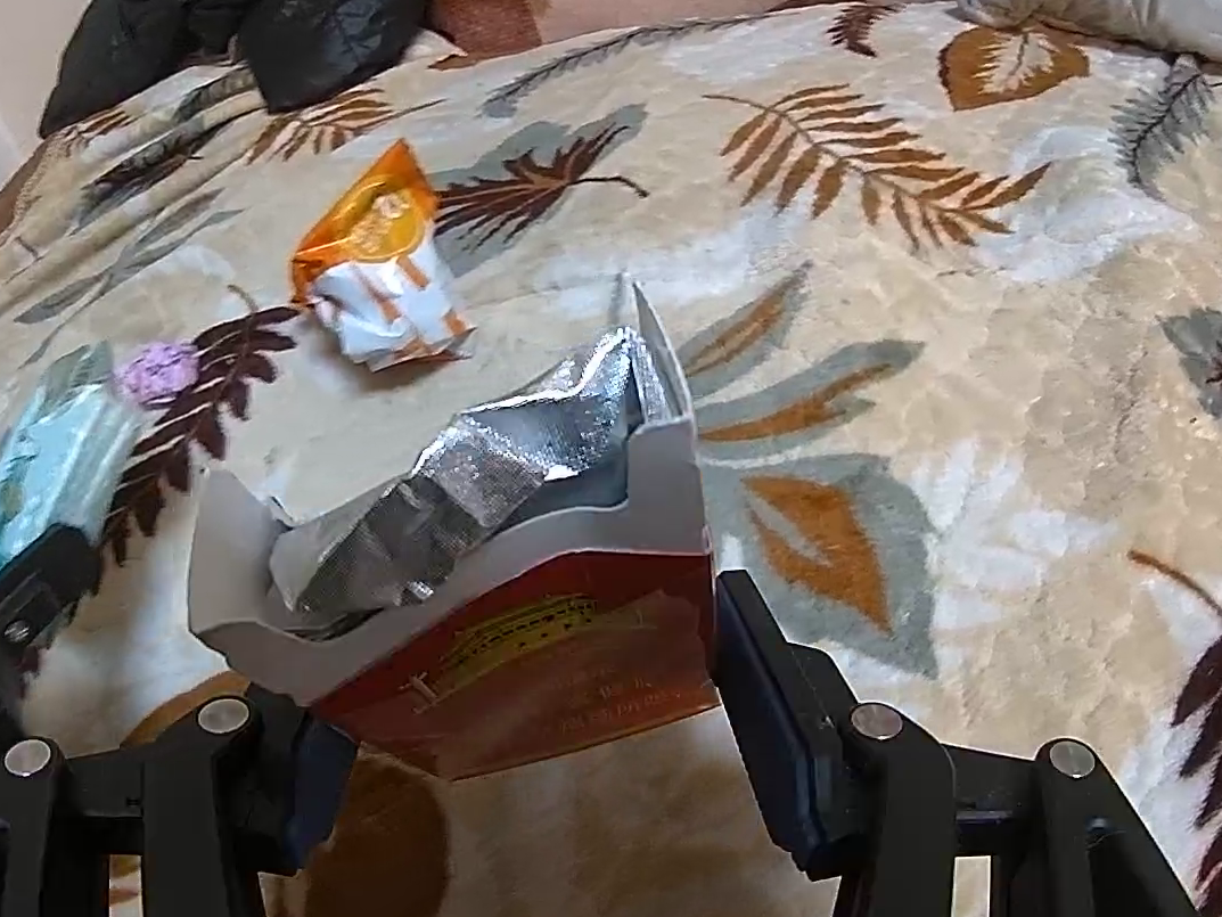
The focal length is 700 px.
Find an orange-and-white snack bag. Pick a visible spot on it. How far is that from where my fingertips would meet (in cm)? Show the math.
Where the fingertips would meet: at (550, 592), depth ≈ 12.9 cm
Orange-and-white snack bag: at (370, 273), depth ≈ 21.8 cm
Ahead = object depth − fingertip depth = 21.8 − 12.9 = 8.9 cm
Right of the fingertips ≈ -5.7 cm
Down from the fingertips ≈ -7.7 cm
Total distance = √(ahead² + right² + down²) = √(8.9² + (-5.7)² + (-7.7)²) = 13.1 cm
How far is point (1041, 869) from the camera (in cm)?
4.7
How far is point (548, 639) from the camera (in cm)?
8.3
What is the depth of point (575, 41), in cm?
47.3
